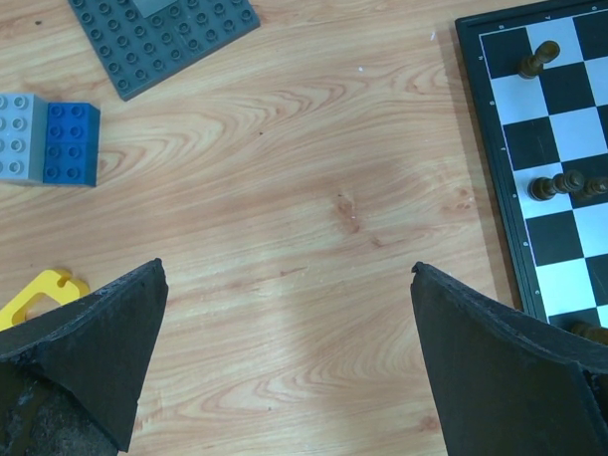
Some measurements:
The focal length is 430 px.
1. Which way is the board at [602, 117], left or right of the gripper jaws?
right
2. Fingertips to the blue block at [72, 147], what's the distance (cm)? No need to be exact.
26
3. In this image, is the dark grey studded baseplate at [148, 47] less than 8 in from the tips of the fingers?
No
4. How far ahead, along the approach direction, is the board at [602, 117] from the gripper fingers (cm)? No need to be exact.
18
